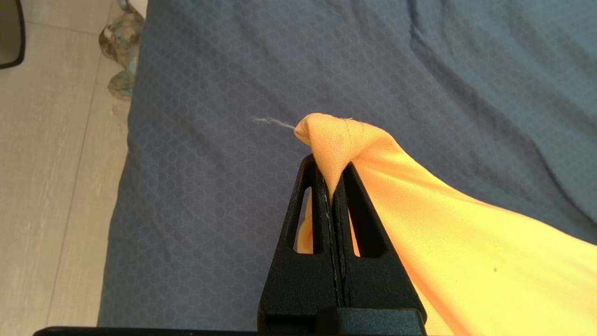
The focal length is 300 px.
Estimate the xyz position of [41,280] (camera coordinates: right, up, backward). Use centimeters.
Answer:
(-54.1, -22.8, -63.3)

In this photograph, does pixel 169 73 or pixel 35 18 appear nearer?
pixel 169 73

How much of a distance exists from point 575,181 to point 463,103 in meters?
0.12

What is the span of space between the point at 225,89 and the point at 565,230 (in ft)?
0.94

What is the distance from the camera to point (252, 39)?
20.8 centimetres

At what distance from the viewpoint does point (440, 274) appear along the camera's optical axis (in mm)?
184

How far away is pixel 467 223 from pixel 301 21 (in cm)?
17.5

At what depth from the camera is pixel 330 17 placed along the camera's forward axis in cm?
22.0

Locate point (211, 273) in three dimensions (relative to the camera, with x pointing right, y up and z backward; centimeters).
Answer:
(-5.2, -6.1, -18.1)

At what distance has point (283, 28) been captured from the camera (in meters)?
0.21

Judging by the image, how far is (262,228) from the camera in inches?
7.54

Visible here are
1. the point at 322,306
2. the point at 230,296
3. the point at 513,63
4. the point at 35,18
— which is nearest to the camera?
the point at 322,306

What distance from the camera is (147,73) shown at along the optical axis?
0.675 feet

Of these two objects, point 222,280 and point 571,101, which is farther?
point 571,101

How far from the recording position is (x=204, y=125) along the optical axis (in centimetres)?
19.7

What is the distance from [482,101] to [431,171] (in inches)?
2.89

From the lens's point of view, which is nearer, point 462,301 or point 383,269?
point 383,269

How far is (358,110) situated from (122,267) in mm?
186

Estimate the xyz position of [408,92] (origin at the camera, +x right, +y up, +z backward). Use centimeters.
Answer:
(8.2, 5.9, -22.8)

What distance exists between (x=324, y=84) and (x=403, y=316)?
177 millimetres

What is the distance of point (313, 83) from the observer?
0.21 meters

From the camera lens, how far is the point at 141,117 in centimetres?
19.9

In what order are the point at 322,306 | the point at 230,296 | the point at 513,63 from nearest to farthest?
the point at 322,306 < the point at 230,296 < the point at 513,63
